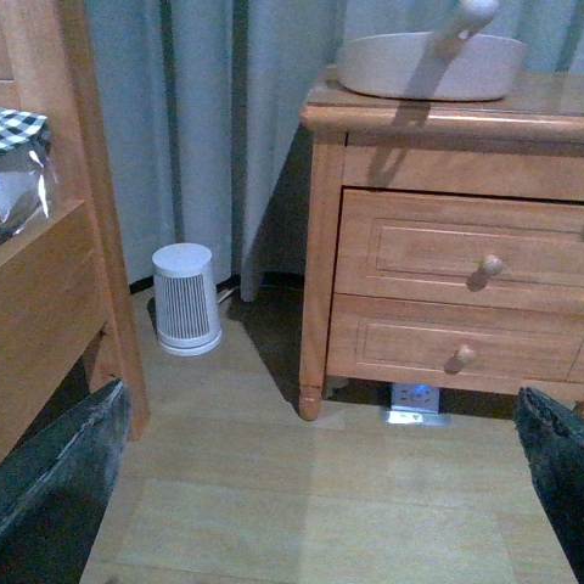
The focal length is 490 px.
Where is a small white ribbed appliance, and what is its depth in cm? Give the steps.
Location: (186, 299)
Endpoints: (178, 244), (191, 355)
Span in the image = sqrt((191 - 178)^2 + (355 - 244)^2) = 112 px
True span: about 22.1 cm
Distance = focal length * true span / span in the image = 490 * 22.1 / 112 = 96.7 cm
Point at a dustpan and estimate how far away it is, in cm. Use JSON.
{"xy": [430, 63], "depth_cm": 52.2}
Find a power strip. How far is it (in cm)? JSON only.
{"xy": [415, 400], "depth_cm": 78.6}
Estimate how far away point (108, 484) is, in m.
0.093
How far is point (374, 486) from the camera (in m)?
0.704
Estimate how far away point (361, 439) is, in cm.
77.5
